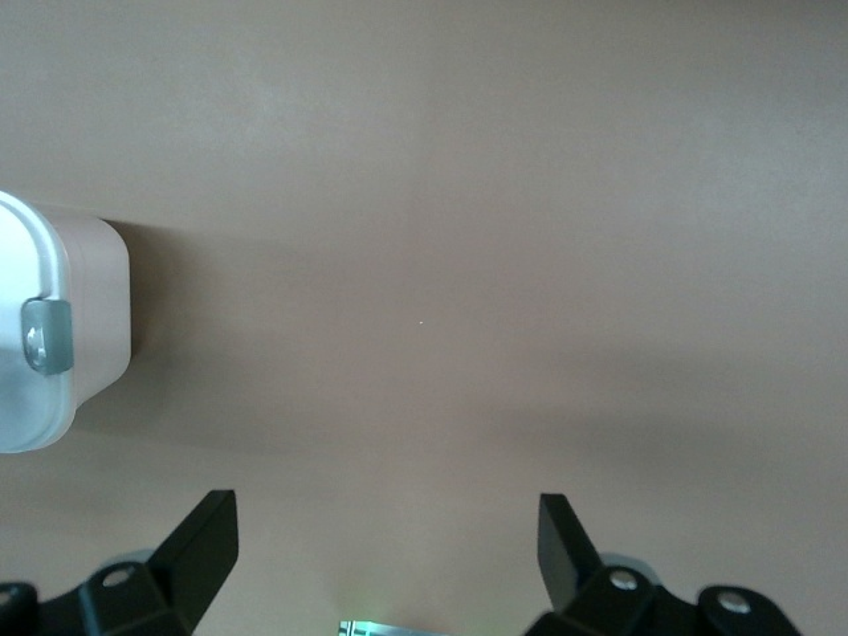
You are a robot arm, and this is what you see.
Prompt: In the image from the wrist camera, what shift lines the gripper up on the lid?
Response: You'd go 0.313 meters left and 0.010 meters up.

Prompt: What is the forward (approach-axis) distance from the jaw tips to the lid?
Response: Approx. 0.265 meters.

